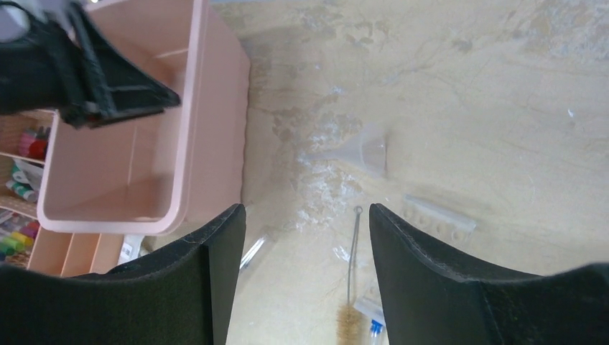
1. I'm aiming for the brush @ <350, 316>: left or right from here?
Right, that's it.
2. how far ahead along the gripper direction is the pink bin @ <142, 176>
22.1 cm in the pointing direction.
3. Compute the distance along the gripper's forward axis from the finger tips to the brush @ <350, 316>.
That'd be 1.7 cm.
4. How far to the side of the end effector does the pink bin @ <142, 176> lie?
Estimate: 25.9 cm to the left.
